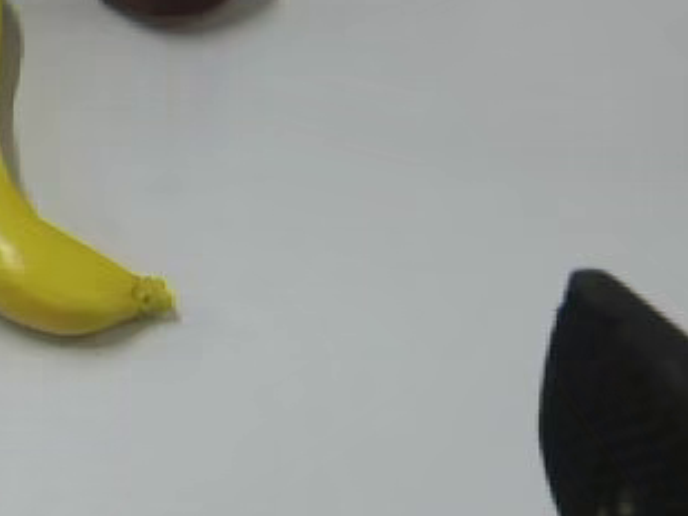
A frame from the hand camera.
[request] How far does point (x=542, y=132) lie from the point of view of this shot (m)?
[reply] 0.442 m
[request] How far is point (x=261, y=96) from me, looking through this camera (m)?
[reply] 0.438 m
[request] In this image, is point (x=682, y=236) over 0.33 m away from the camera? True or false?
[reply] true
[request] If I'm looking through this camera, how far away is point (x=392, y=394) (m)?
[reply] 0.376 m
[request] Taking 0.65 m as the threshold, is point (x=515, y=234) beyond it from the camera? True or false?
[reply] false
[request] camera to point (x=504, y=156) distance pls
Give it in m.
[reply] 0.434 m
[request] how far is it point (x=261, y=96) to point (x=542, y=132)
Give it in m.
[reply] 0.114 m
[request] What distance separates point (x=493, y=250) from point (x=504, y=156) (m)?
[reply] 0.045 m
